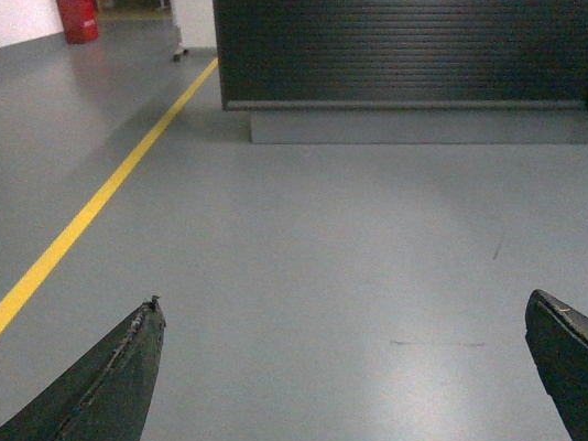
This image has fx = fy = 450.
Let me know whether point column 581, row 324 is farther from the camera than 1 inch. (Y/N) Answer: Y
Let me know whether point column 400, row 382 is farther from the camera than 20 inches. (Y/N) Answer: Y
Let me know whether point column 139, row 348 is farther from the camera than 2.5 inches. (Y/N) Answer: Y
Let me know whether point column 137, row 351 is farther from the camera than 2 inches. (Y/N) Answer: Y
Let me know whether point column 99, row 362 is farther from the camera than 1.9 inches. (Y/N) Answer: Y
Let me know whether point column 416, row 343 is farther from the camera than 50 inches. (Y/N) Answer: N
